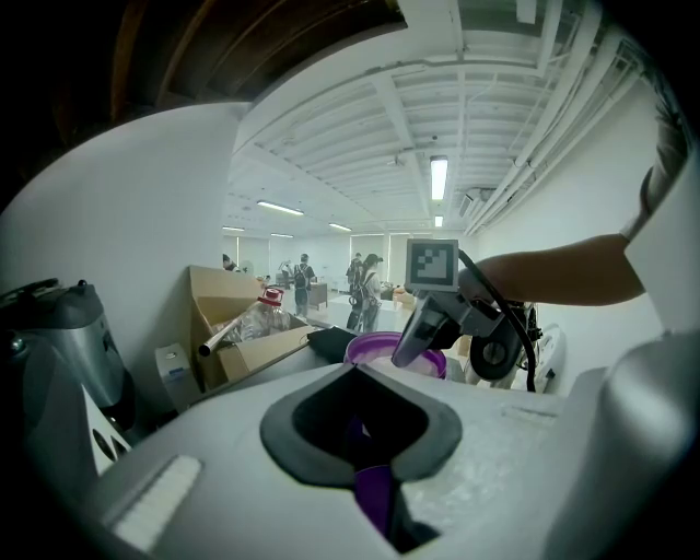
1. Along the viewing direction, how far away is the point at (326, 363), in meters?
That's 0.47 m.
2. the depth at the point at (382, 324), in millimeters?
It's 2937 mm away.
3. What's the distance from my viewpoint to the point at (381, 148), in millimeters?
It's about 1699 mm away.
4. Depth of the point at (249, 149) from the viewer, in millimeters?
Roughly 1458 mm.
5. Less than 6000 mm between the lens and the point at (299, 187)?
yes
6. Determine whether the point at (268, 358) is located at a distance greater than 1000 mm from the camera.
no
